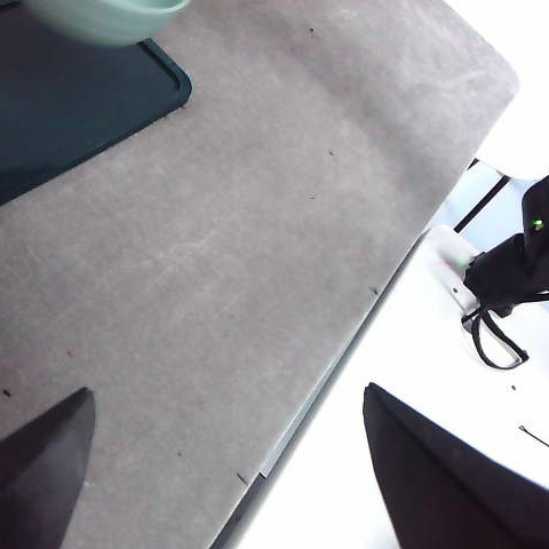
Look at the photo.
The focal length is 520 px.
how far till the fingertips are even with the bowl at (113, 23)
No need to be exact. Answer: It's 25 centimetres.
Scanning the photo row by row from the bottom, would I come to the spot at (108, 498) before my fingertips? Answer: Yes.
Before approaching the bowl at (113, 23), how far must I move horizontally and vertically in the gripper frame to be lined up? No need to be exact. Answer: It's 7 centimetres to the left and 10 centimetres up in the gripper's frame.
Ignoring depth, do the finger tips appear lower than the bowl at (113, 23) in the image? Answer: Yes.
